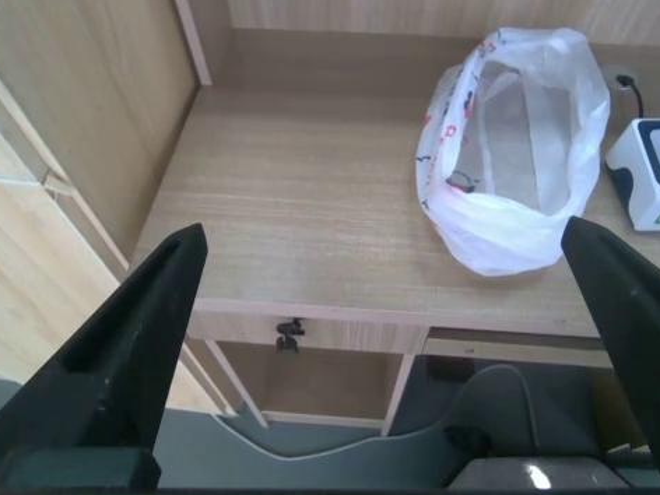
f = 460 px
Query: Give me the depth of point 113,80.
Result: 0.476 m
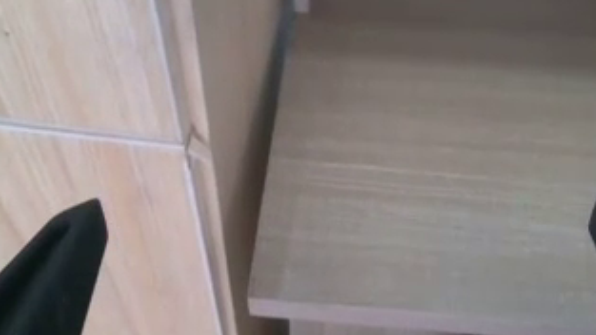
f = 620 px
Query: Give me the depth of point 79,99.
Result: 0.379 m
